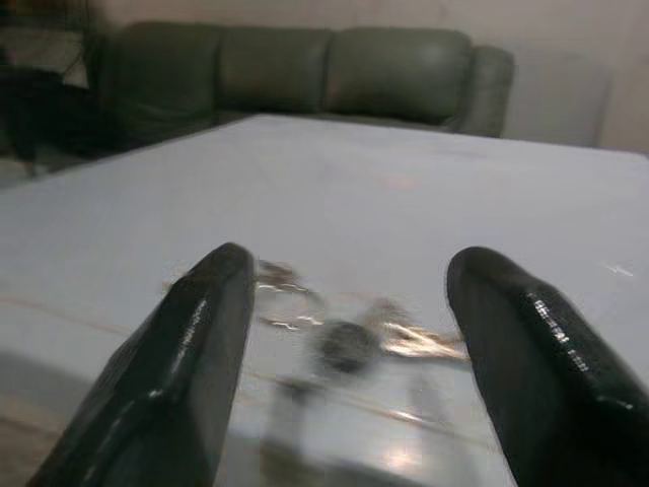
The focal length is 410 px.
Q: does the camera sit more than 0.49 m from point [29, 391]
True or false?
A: false
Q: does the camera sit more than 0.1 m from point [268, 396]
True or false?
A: true
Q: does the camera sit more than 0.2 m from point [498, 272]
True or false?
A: false
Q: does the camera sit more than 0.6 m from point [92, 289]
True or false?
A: false
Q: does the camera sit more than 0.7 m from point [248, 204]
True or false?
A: false
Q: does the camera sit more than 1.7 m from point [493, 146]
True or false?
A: false
